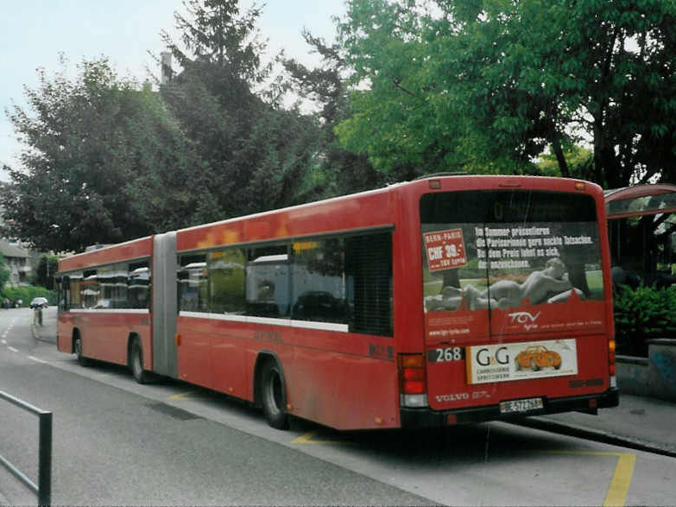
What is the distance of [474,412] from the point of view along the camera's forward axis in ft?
24.1

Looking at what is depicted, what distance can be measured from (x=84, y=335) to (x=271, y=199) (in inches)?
281

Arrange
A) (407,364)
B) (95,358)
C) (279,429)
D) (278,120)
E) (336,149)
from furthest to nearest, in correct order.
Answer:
(336,149) → (278,120) → (95,358) → (279,429) → (407,364)

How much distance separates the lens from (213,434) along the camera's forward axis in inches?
377

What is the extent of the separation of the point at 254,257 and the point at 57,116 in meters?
27.1

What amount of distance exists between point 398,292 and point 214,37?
20.5 meters

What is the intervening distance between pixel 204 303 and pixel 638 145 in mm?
9279

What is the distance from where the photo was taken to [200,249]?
12584 mm

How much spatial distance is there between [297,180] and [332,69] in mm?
19336

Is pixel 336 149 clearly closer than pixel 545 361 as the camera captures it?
No

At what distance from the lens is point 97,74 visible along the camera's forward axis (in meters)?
35.5

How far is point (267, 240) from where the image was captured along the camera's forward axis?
1011 centimetres

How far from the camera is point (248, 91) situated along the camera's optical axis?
25679 mm

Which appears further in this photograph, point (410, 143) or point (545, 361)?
point (410, 143)

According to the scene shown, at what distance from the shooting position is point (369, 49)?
21.6 m

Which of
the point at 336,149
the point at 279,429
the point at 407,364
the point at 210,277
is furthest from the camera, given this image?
the point at 336,149

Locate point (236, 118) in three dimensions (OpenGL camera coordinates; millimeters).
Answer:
(-3081, 4073, -24805)

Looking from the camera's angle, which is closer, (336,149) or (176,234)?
(176,234)

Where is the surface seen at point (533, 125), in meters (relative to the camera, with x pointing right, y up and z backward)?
(3.59, 2.35, -15.06)

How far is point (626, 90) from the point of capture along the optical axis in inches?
574

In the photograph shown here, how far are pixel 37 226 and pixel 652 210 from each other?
94.7ft

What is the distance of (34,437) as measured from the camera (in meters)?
4.65

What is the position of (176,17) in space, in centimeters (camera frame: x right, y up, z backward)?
(-533, 778, -2709)
